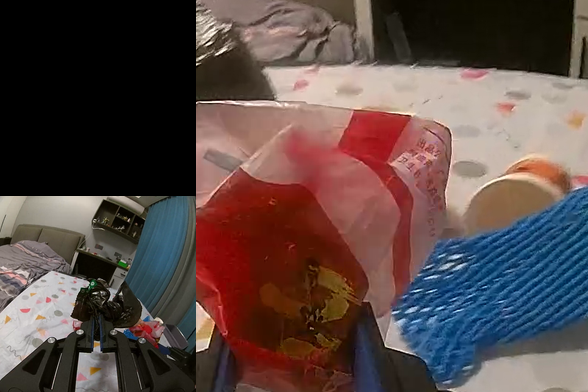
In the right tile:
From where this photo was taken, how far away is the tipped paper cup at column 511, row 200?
roughly 27.3 centimetres
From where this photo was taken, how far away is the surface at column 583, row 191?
roughly 25.2 centimetres
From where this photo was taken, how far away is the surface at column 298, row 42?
roughly 134.6 centimetres
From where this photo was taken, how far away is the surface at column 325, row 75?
roughly 64.7 centimetres
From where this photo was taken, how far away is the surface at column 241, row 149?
roughly 10.7 centimetres
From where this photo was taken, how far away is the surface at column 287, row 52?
roughly 129.6 centimetres
